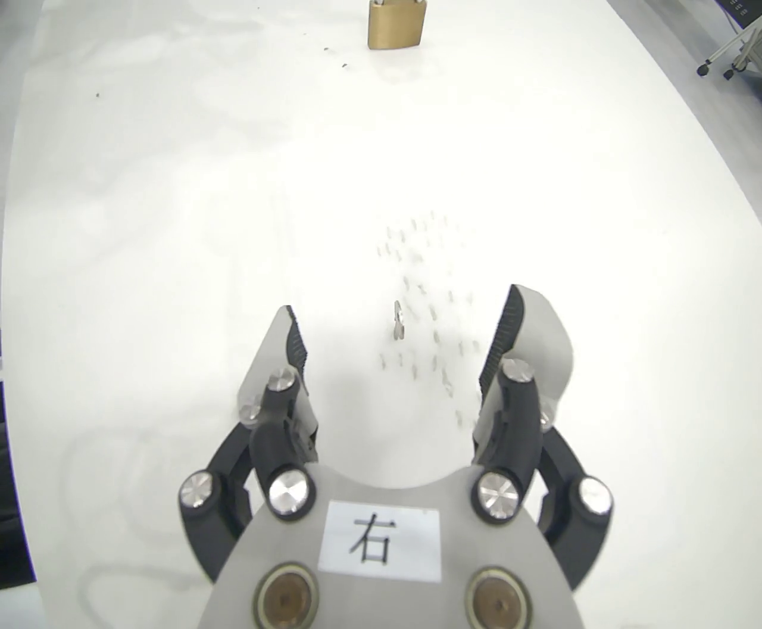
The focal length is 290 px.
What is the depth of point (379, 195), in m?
0.188
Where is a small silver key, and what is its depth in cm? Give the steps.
Position in the image: (399, 321)
Endpoints: (399, 302), (399, 339)
Span in the image = 339 − 302 = 37 px
Physical span ≈ 2.2 cm
Distance from the camera = focal length × physical span / span in the image = 290 × 2.2 / 37 = 17.2 cm
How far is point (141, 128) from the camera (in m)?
0.190
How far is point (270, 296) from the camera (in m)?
0.165
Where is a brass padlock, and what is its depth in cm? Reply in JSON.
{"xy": [396, 26], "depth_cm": 21.1}
